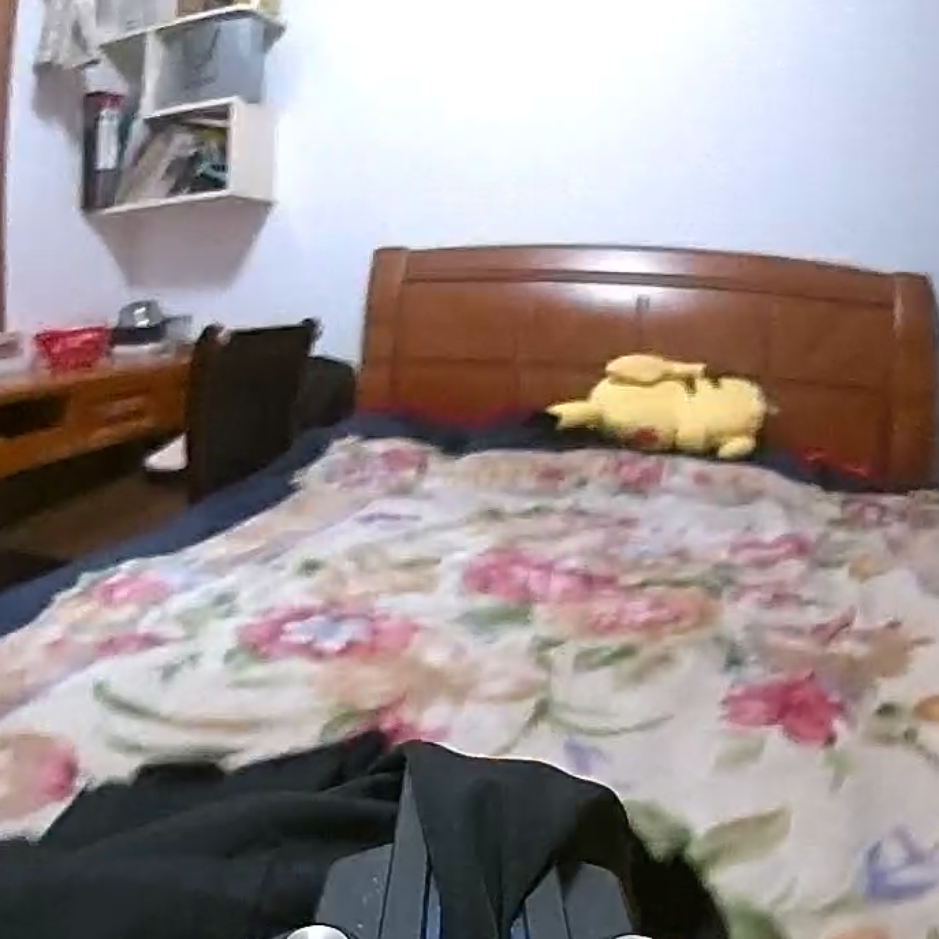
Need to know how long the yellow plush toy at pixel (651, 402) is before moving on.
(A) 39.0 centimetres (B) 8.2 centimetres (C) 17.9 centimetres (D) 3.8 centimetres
A

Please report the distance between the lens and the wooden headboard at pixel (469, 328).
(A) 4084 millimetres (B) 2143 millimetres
B

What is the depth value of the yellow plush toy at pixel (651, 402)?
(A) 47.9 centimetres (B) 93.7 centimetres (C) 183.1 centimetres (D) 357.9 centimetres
C

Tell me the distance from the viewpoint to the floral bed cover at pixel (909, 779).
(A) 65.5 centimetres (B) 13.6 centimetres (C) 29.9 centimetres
A

